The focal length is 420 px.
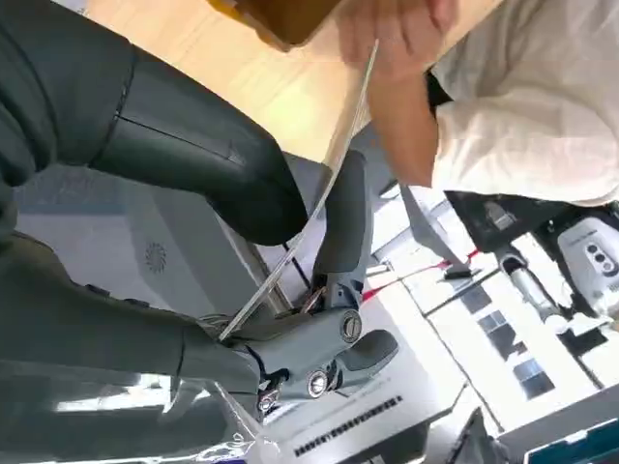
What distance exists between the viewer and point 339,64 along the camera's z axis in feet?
1.579

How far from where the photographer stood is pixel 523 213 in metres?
0.980

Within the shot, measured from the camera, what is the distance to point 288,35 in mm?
204

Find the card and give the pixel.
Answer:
(311,218)

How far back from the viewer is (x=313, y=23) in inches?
7.76

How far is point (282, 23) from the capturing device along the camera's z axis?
0.207 metres

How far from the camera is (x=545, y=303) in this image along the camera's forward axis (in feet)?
5.788
